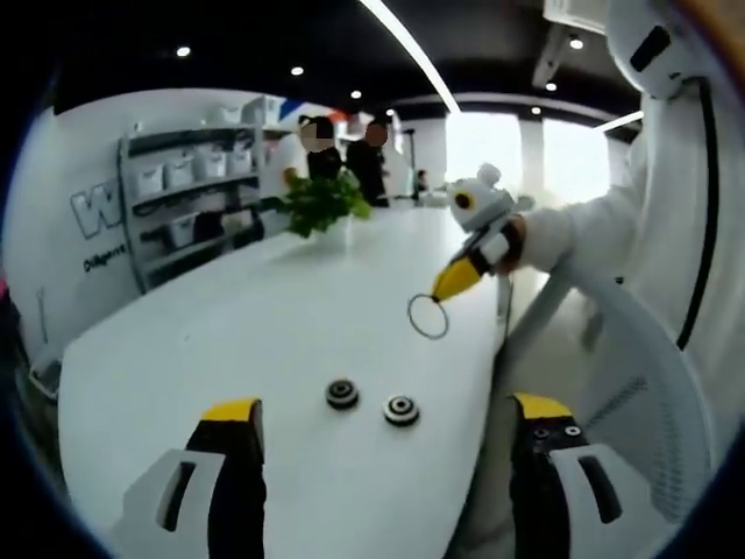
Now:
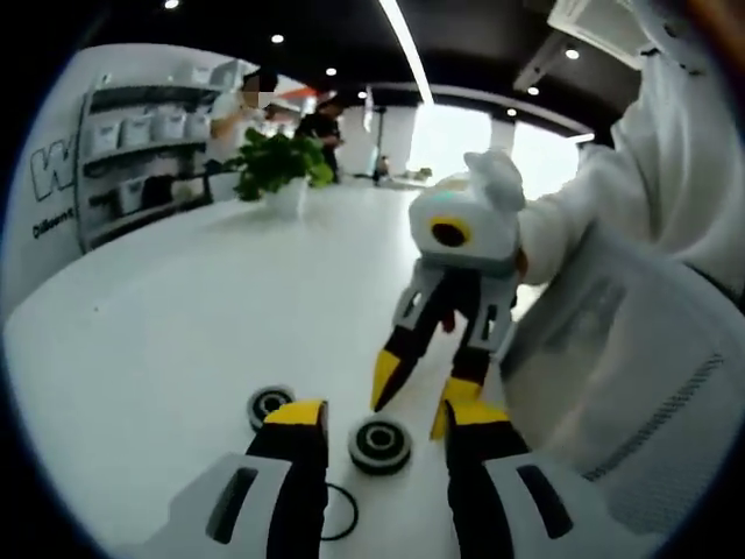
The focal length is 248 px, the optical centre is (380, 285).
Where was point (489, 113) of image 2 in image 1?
[515, 114]
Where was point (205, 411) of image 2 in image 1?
[296, 397]
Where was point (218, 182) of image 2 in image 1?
[269, 218]
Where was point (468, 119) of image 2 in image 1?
[496, 122]
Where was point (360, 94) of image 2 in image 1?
[388, 112]
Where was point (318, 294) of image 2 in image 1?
[368, 318]
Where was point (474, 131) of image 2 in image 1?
[503, 133]
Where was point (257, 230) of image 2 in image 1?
[314, 265]
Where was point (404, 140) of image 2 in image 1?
[439, 152]
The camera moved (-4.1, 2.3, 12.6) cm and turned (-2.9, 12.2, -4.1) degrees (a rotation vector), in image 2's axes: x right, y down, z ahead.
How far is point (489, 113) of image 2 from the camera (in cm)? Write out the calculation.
Match in image 1: (515, 114)
Lens distortion: too large to triangulate
Depth by eye ≈ 370.8 cm
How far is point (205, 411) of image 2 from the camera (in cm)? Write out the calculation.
Match in image 1: (296, 397)
Lens distortion: too large to triangulate
Depth by eye ≈ 14.5 cm
